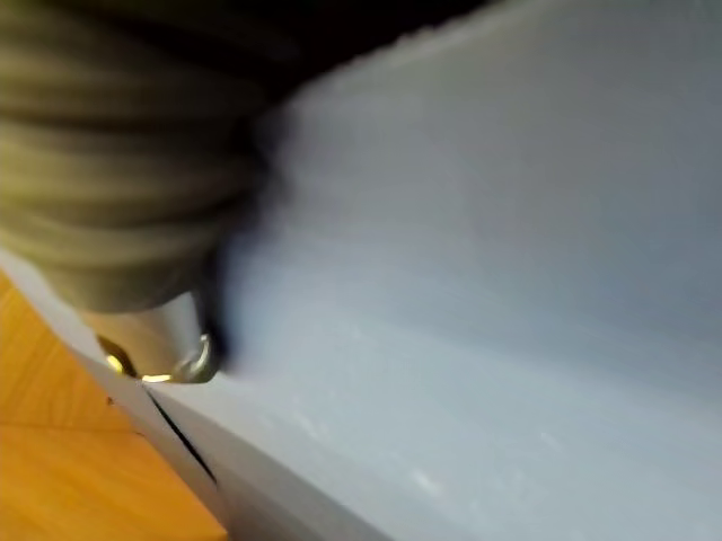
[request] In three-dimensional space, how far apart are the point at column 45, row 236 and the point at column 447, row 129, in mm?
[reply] 70
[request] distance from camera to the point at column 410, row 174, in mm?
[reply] 73
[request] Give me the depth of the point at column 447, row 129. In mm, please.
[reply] 66
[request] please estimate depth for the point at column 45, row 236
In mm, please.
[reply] 52
